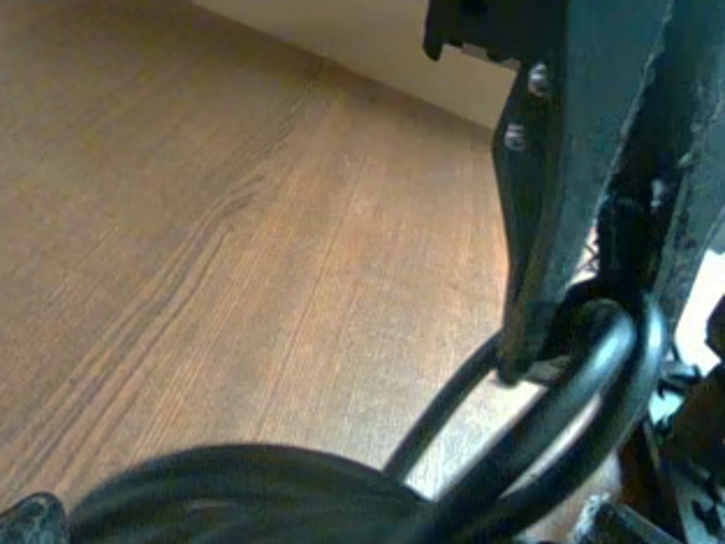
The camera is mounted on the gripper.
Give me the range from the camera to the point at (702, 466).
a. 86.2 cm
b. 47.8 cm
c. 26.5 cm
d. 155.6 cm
b
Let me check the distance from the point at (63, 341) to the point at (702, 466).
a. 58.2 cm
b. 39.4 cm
b
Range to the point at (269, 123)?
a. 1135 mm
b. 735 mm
b
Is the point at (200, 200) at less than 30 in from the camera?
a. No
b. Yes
b
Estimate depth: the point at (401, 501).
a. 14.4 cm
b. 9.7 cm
a
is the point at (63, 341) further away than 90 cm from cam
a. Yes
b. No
b
